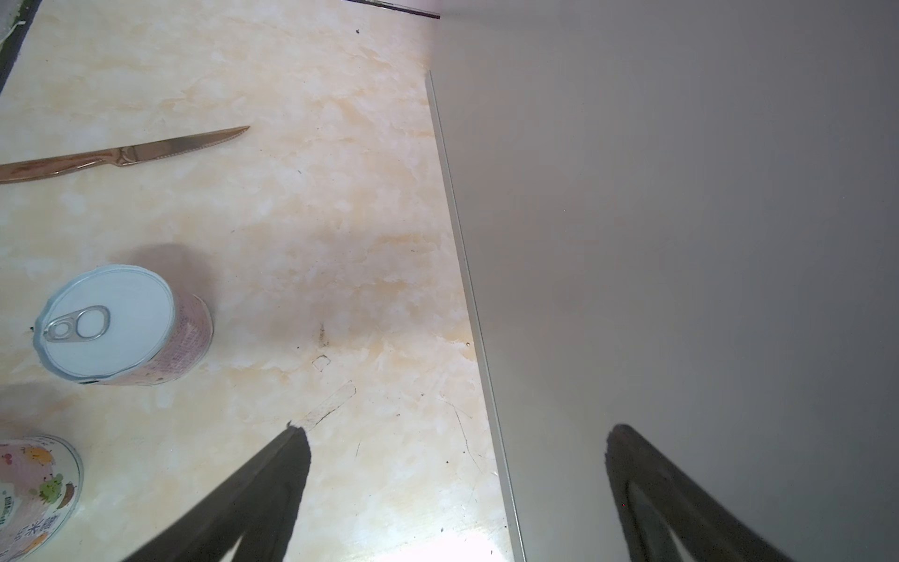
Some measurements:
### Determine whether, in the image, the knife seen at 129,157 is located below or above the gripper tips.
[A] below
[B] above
[B]

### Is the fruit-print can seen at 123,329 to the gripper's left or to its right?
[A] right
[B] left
[B]

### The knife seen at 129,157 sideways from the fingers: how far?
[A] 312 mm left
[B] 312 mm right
[A]

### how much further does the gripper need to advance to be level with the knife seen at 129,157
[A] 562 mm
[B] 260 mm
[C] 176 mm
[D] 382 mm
[B]

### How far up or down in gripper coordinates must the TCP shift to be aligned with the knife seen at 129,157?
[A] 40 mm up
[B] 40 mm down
[A]

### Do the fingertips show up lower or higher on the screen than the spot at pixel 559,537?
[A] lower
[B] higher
[B]

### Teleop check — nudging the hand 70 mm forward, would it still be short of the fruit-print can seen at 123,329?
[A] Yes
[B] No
[A]

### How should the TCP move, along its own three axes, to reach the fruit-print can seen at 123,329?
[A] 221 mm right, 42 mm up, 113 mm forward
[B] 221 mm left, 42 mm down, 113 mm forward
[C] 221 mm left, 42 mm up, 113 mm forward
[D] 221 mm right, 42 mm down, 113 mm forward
[B]

